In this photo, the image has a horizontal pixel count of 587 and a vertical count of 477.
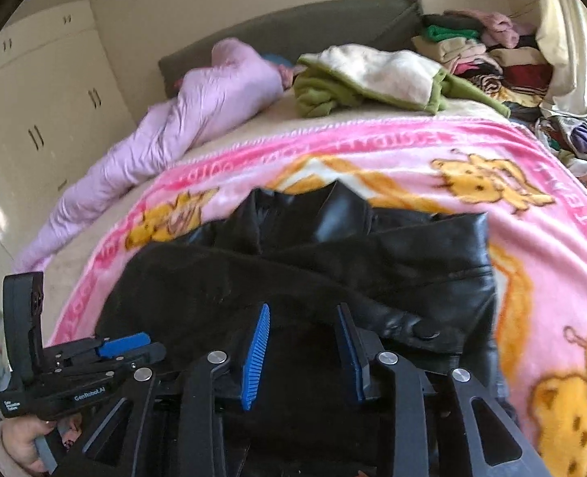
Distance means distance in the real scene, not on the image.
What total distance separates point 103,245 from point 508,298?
2.365 feet

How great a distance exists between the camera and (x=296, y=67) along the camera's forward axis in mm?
1409

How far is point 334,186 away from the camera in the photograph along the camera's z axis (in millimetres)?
314

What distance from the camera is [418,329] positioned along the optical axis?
0.150 meters

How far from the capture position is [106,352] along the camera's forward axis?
17.0cm

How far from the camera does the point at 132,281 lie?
262mm

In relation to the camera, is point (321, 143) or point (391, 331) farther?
point (321, 143)

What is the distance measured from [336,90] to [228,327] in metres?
0.736

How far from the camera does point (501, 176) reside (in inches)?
11.70

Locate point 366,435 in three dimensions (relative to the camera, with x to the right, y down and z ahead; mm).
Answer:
(44, 121, 113)

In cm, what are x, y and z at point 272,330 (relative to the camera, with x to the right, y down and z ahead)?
(-1.7, 7.5, 19.4)

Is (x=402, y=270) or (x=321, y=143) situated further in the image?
(x=321, y=143)

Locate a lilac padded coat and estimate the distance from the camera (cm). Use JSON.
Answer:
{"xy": [190, 108], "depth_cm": 72.4}

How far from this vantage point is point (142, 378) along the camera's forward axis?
2.40 inches

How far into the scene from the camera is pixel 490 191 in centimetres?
27.5

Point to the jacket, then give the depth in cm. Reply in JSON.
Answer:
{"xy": [385, 266], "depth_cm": 19.5}

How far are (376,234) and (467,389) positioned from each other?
171 mm

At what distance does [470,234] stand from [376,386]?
0.184 metres

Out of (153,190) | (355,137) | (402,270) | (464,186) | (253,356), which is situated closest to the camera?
(253,356)
